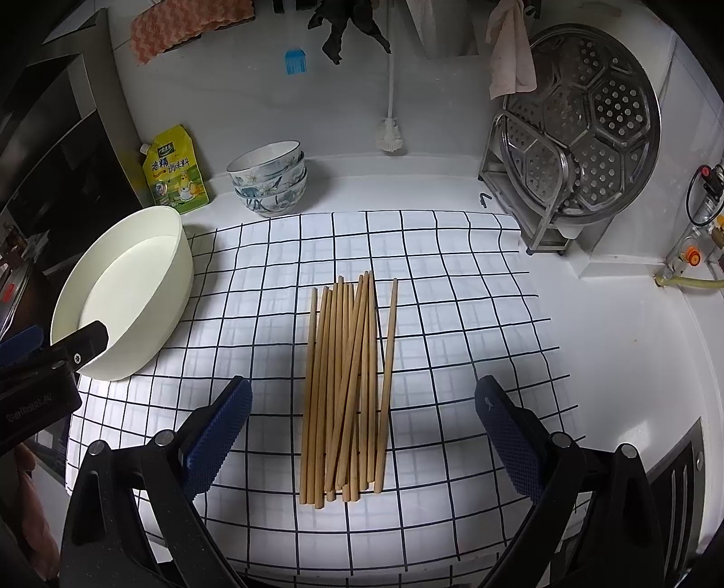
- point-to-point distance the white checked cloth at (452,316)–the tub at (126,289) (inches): 19
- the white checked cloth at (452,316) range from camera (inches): 12
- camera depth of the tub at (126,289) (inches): 12
